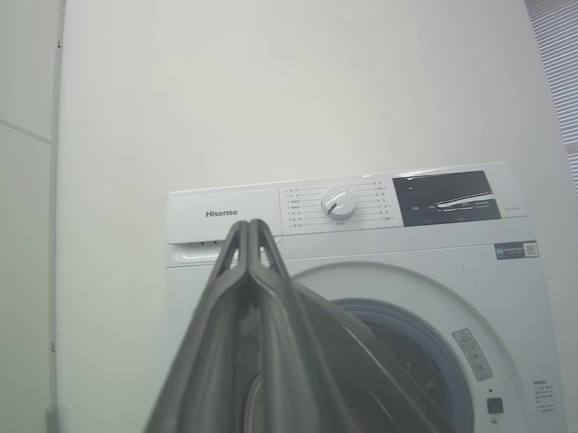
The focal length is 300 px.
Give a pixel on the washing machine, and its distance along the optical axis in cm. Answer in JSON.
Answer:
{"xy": [421, 259], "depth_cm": 48.1}

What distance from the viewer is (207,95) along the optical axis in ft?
3.766

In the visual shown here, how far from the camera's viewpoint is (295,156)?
1118 mm

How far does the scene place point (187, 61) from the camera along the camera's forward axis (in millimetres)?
1166

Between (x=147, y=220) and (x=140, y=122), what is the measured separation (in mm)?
408

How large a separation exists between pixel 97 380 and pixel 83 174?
787 millimetres

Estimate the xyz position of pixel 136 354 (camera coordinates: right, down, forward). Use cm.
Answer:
(-54.7, 49.7, 101.7)

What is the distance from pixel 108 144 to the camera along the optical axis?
112.4 cm

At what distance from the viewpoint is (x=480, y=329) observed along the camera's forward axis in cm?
48.0

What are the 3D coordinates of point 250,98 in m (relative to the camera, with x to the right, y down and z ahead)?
(-0.153, -0.467, 1.145)

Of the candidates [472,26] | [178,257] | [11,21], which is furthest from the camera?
[472,26]

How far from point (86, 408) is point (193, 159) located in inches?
39.12

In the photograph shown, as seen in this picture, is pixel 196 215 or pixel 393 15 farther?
pixel 393 15

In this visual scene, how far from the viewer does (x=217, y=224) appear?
0.487m

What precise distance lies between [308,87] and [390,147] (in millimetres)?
390

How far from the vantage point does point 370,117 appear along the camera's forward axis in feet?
3.735

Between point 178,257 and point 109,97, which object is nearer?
point 178,257

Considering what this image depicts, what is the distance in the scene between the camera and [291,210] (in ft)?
1.639
